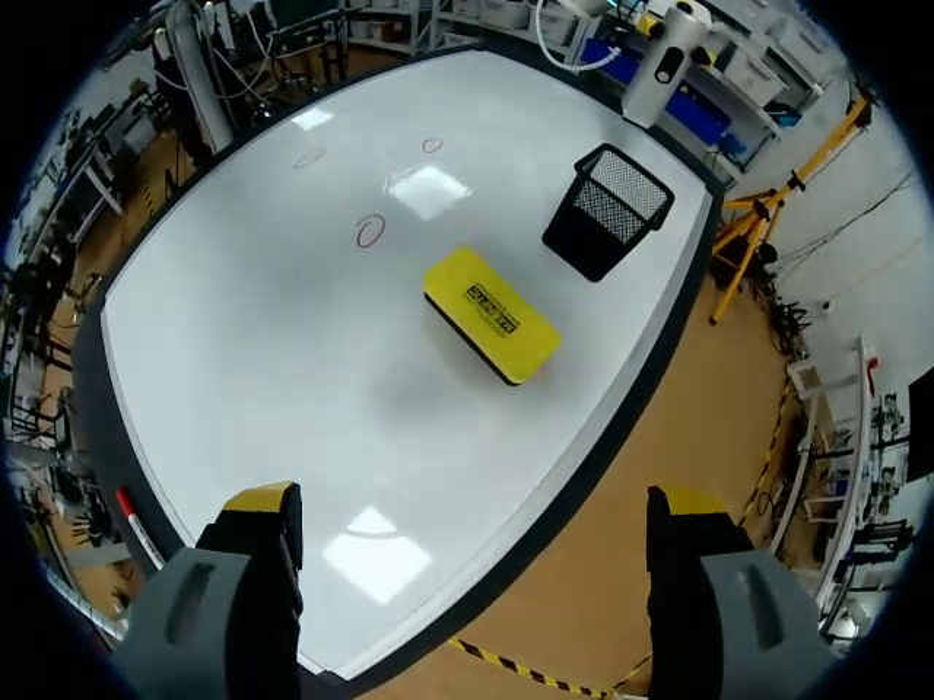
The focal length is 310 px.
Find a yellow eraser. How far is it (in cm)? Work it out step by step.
Location: (469, 292)
Edge pixels: (437, 262), (541, 365)
Size in pixels = √((541 − 437)² + (365 − 262)²) = 146 px
Actual size ≈ 11.0 cm
Depth = focal length × actual size / size in pixels = 310 × 11.0 / 146 = 23.4 cm
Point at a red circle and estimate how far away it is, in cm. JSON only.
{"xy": [377, 219], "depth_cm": 26.5}
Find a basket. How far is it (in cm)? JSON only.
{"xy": [615, 203], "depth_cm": 19.2}
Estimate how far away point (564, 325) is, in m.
0.26
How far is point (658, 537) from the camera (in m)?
0.07
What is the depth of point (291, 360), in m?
0.22
